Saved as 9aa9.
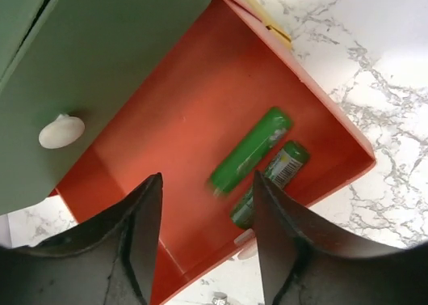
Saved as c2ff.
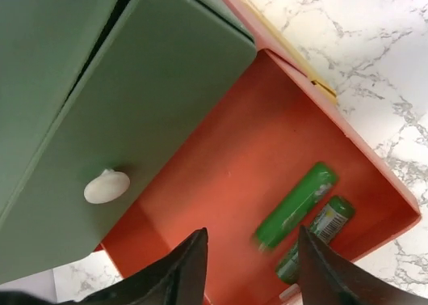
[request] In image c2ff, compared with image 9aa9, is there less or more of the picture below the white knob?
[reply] Less
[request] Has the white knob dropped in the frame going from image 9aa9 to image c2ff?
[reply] Yes
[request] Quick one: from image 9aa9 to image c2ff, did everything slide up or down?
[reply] Down
